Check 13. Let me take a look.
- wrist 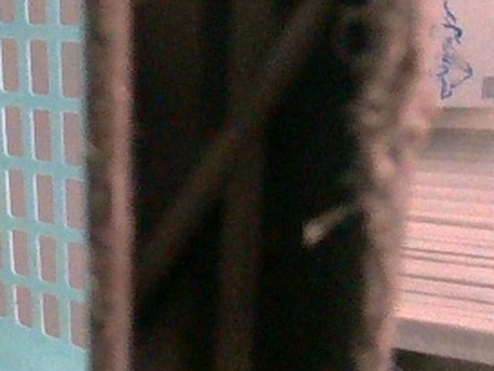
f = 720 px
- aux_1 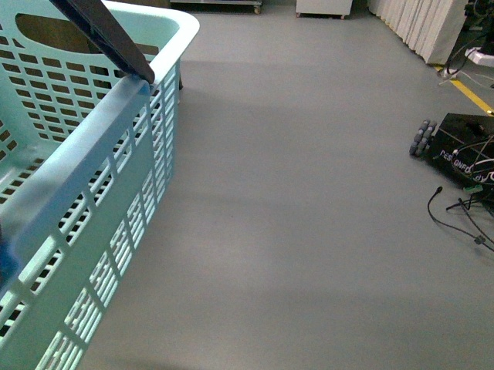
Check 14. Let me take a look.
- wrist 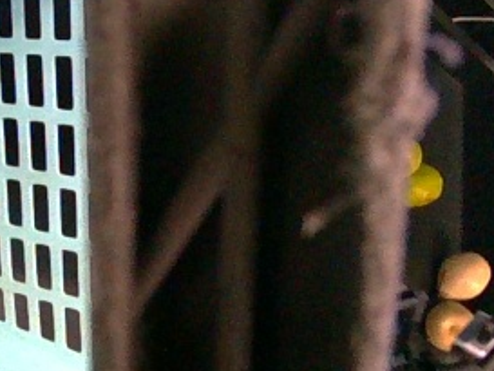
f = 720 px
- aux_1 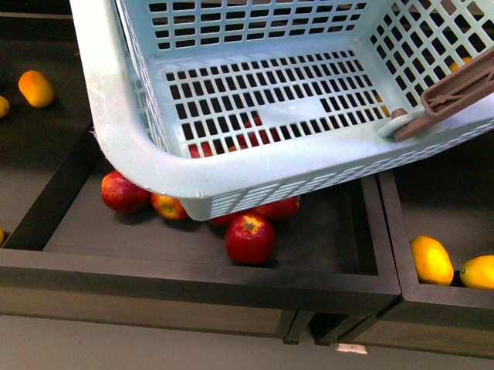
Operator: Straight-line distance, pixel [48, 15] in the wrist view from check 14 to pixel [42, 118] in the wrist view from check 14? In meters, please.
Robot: 0.040 m.
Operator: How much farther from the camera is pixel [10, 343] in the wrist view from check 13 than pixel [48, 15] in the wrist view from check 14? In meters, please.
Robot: 0.041 m.
